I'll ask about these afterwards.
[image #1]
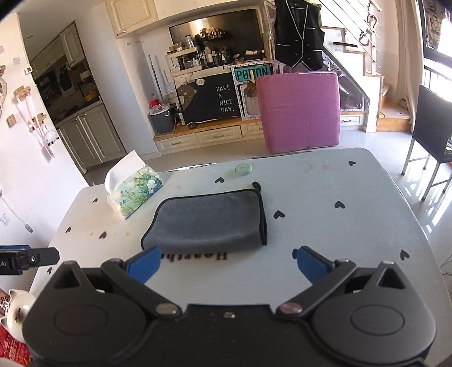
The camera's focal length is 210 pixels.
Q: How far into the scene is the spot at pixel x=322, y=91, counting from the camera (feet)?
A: 5.2 feet.
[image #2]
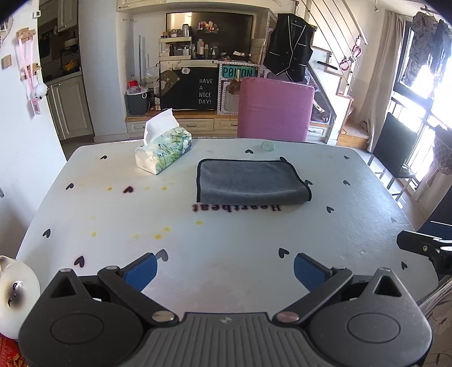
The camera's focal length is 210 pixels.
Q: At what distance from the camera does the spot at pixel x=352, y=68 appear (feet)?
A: 5.5 feet.
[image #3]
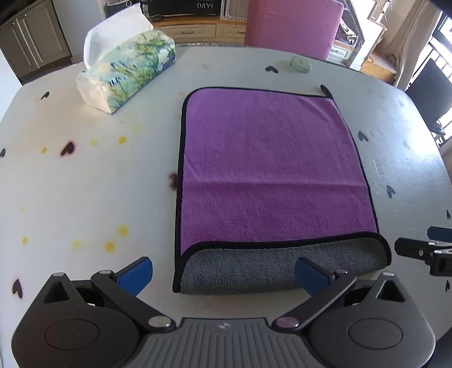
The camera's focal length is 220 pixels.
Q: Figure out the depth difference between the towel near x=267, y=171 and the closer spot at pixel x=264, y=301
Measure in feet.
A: 0.2 feet.
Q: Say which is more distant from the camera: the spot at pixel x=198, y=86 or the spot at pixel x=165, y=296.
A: The spot at pixel x=198, y=86.
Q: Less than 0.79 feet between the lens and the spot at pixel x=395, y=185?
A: No.
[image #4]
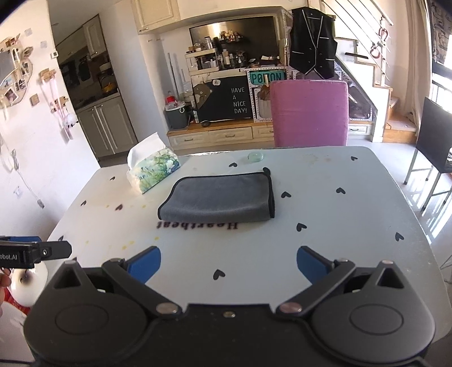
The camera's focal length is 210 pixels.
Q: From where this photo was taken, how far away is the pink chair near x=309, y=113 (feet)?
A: 5.6 feet.
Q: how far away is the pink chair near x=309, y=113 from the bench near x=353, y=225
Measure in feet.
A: 5.2 feet.
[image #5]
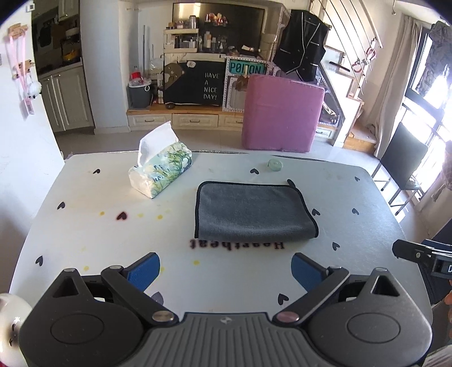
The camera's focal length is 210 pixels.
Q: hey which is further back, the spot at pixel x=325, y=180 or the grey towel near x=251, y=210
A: The spot at pixel x=325, y=180.
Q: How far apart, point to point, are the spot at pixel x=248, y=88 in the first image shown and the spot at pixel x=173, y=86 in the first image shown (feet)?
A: 3.2 feet.
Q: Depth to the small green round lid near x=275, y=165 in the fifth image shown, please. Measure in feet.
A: 2.2 feet.
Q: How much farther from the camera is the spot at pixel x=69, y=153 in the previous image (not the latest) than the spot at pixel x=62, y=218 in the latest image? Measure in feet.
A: 1.9 feet.
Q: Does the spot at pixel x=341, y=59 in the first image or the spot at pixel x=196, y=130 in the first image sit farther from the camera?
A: The spot at pixel x=196, y=130 in the first image.
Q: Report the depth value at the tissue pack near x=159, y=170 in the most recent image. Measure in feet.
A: 1.7 feet.
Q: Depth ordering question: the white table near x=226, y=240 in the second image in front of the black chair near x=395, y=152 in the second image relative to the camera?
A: Yes.
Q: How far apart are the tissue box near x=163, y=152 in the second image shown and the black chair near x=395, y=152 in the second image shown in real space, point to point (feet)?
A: 6.1 feet.
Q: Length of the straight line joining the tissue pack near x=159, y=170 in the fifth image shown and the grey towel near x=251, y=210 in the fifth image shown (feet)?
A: 0.8 feet.
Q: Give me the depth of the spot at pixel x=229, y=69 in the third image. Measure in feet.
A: 1.2 feet.
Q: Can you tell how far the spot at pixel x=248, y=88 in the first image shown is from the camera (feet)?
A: 6.1 feet.
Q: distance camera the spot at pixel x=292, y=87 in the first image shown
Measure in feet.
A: 5.3 feet.
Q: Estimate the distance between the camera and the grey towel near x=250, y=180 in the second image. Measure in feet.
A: 1.8 feet.
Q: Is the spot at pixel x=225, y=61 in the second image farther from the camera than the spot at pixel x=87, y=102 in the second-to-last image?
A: No.
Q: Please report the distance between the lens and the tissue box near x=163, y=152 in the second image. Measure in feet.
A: 1.8 feet.
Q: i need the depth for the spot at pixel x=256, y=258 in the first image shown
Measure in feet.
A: 1.4 feet.
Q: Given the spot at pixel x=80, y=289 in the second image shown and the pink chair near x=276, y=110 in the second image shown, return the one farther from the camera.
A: The pink chair near x=276, y=110 in the second image shown.
